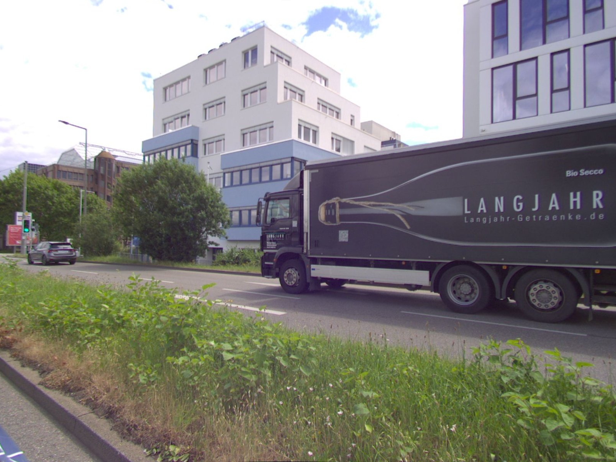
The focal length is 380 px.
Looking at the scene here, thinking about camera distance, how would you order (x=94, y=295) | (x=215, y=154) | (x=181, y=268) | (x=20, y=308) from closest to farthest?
(x=20, y=308) → (x=94, y=295) → (x=181, y=268) → (x=215, y=154)

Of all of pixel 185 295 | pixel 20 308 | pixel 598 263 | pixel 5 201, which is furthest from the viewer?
pixel 5 201

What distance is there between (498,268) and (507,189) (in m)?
1.43

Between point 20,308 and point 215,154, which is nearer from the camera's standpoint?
point 20,308

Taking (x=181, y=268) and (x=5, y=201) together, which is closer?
(x=181, y=268)

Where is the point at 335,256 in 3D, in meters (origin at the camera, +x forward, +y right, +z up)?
(9.49, 0.67, -0.61)

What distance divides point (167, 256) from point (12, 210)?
6535 cm

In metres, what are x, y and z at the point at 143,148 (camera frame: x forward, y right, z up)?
(45.24, -19.82, 9.65)

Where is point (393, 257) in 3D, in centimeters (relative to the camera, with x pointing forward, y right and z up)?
(860, 187, -57)

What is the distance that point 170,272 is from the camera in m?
17.9

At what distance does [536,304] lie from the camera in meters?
6.90

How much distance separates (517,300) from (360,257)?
3257 millimetres

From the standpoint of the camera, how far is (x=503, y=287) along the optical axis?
748cm

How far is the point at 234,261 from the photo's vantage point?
25.6 meters

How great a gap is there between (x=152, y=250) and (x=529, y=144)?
19837 mm

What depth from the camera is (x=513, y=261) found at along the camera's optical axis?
715 cm

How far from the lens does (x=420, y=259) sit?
8246 mm

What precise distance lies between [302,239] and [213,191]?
1255 centimetres

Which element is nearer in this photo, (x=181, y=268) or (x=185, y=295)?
(x=185, y=295)

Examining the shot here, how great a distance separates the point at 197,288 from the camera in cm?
1154

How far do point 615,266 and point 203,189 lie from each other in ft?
60.6

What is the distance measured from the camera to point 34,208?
64.3 metres

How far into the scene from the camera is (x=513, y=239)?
7159 millimetres
